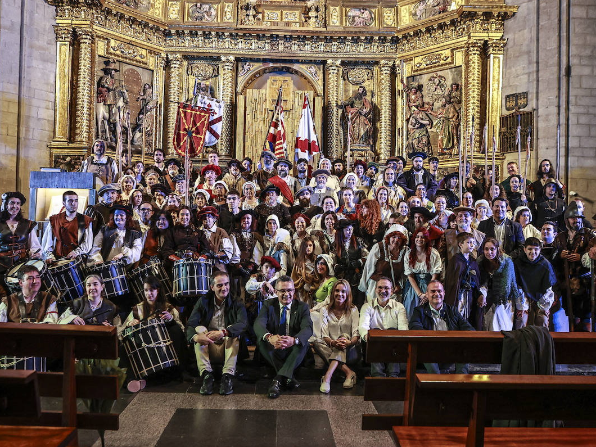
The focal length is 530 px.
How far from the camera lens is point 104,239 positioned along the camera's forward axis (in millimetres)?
6388

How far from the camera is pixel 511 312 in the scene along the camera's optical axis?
6357 millimetres

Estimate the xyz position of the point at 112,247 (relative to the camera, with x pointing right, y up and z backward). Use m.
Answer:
(-2.21, -0.29, -6.37)

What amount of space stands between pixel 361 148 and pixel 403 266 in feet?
29.2

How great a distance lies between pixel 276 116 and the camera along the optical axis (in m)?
13.8

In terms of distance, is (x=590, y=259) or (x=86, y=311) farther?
(x=590, y=259)

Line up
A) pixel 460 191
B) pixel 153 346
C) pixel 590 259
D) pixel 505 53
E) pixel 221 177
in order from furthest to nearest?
pixel 505 53 → pixel 221 177 → pixel 460 191 → pixel 590 259 → pixel 153 346

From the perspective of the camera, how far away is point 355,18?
14.8m

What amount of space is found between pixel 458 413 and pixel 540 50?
469 inches

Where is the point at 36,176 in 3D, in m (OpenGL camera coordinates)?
(-4.23, 0.76, -8.67)

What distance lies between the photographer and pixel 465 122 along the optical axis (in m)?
13.3

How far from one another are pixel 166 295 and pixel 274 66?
1038 cm

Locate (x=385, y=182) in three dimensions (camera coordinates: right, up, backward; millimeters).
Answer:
(1582, 738, -9616)

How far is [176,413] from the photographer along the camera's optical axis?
442cm

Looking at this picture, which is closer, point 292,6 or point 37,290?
point 37,290

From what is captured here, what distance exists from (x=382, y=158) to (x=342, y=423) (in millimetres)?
11036

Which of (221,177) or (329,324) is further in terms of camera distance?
(221,177)

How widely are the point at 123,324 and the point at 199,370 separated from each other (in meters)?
1.11

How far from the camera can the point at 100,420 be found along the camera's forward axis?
3415 millimetres

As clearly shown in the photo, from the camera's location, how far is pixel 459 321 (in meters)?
5.50

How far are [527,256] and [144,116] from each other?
10805 mm

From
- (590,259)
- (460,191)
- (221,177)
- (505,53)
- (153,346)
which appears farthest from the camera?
(505,53)

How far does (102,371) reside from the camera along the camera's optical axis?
4120 mm
